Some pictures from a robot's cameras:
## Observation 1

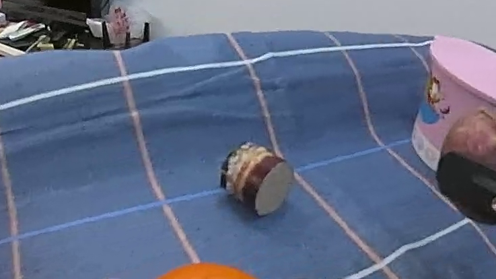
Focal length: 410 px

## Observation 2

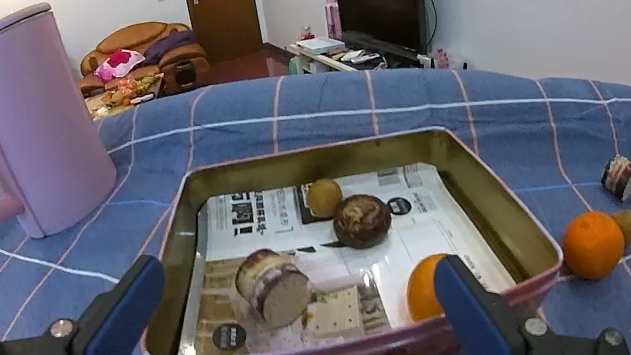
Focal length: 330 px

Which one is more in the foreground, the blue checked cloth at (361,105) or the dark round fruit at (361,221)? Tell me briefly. Looks like the dark round fruit.
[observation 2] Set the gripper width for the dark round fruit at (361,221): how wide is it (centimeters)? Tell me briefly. 3.8 cm
